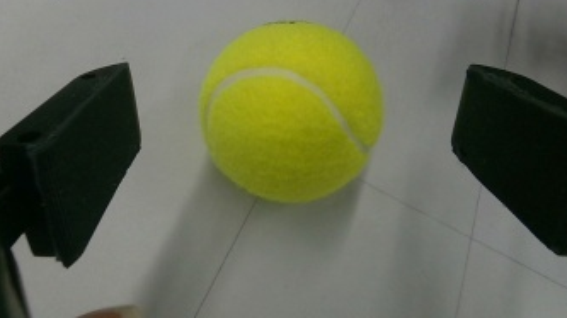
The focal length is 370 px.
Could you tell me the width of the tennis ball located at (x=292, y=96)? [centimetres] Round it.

About 6 cm

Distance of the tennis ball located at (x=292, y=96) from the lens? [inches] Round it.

About 4 in

